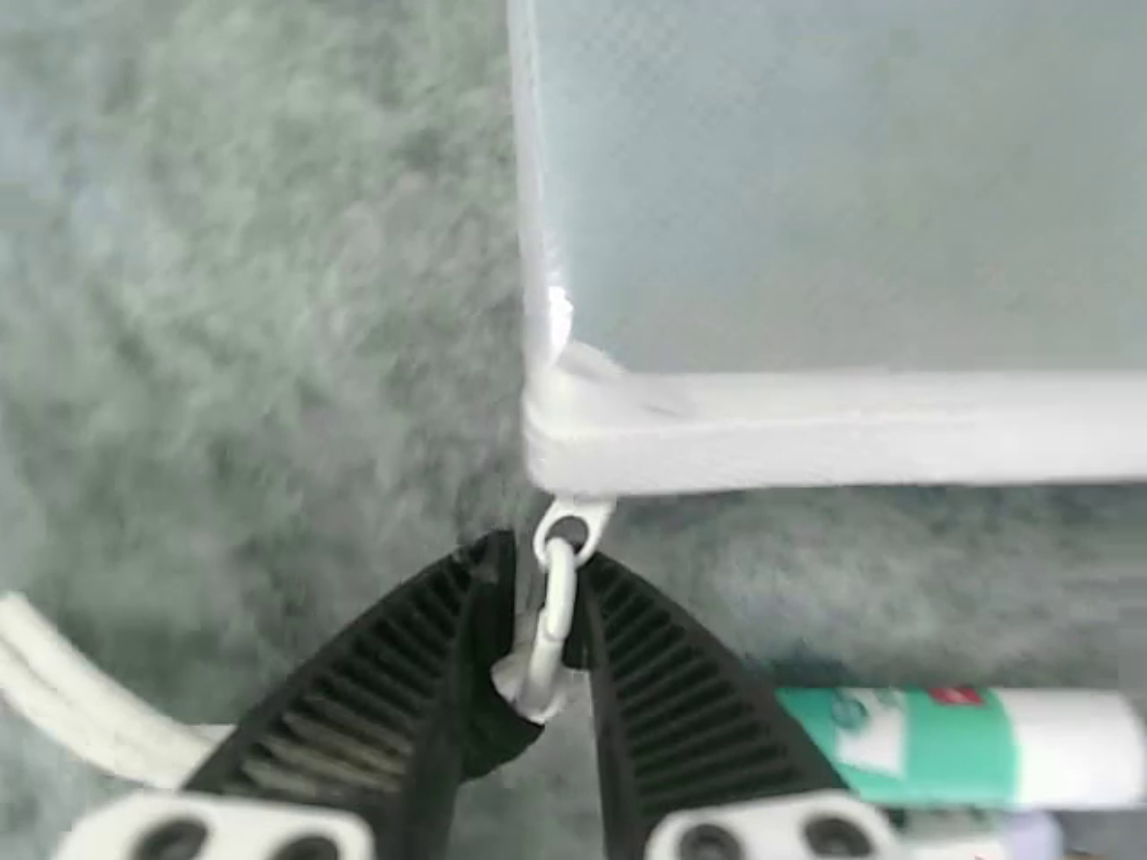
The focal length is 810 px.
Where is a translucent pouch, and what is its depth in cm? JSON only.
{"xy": [807, 199], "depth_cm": 12.5}
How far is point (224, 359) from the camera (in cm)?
14.5
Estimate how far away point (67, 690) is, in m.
0.130
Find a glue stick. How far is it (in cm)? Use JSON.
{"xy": [959, 749], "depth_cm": 14.0}
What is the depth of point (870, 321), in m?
0.130
